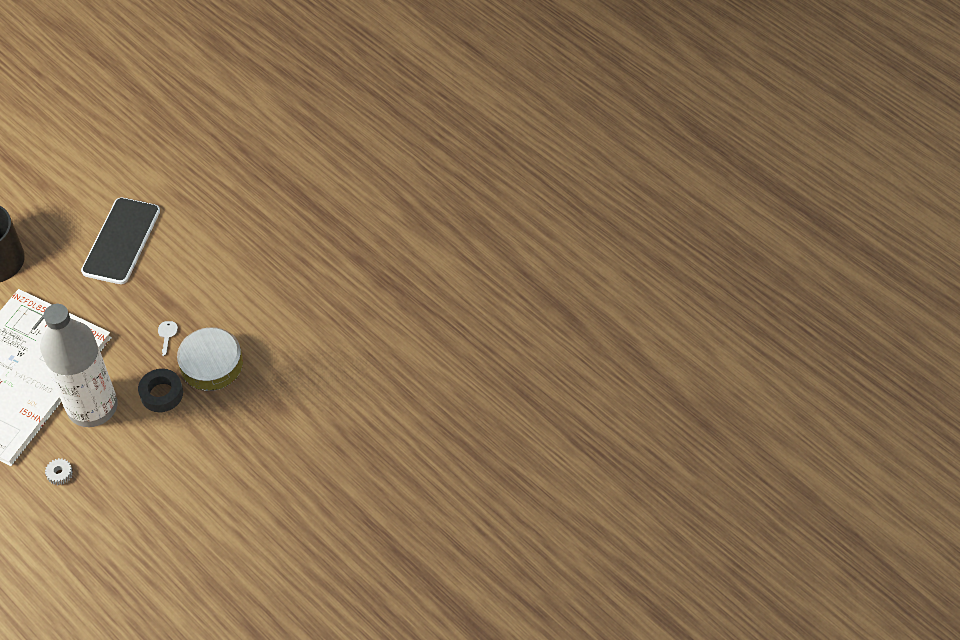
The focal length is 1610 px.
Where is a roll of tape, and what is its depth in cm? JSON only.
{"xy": [156, 380], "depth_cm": 216.8}
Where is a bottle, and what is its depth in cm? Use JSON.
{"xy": [77, 368], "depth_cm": 202.4}
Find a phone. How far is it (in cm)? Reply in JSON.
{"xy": [121, 240], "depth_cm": 230.2}
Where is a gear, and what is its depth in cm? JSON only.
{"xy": [55, 468], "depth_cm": 209.8}
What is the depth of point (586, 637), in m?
1.974
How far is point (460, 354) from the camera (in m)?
2.203
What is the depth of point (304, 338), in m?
2.218
